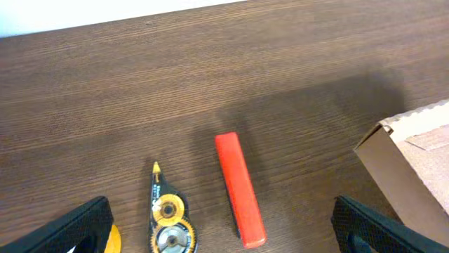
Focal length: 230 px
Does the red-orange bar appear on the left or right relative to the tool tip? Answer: right
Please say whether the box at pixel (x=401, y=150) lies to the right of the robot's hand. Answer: yes
